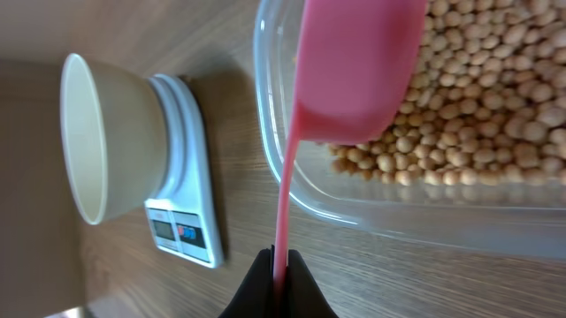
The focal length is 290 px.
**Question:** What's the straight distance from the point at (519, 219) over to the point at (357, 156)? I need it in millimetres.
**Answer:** 71 millimetres

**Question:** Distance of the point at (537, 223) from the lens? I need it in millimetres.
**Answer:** 72 millimetres

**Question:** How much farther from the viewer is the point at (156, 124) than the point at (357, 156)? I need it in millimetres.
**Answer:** 129 millimetres

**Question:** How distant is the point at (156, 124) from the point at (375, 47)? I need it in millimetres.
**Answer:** 229 millimetres

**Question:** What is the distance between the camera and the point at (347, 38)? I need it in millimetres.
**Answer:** 93 millimetres

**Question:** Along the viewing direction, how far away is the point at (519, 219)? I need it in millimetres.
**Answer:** 75 millimetres

